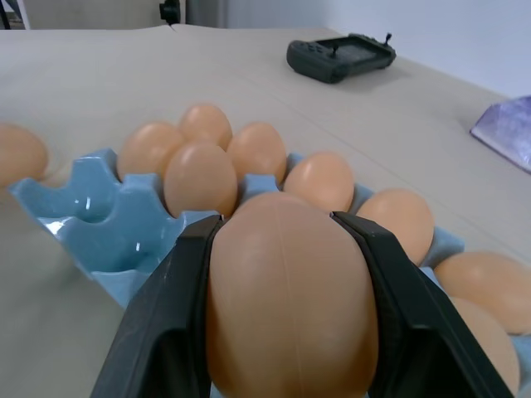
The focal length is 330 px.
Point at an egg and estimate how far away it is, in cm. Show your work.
Pixel: (401, 211)
Endpoints: (375, 194), (431, 241)
Span in the image = √((431 - 375)² + (241 - 194)²) = 73 px
Real span ≈ 4.1 cm
Depth = focal length · real span / span in the image = 330 · 4.1 / 73 = 18.5 cm
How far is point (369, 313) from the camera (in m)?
0.064
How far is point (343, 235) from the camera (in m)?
0.073
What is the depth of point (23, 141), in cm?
21.4
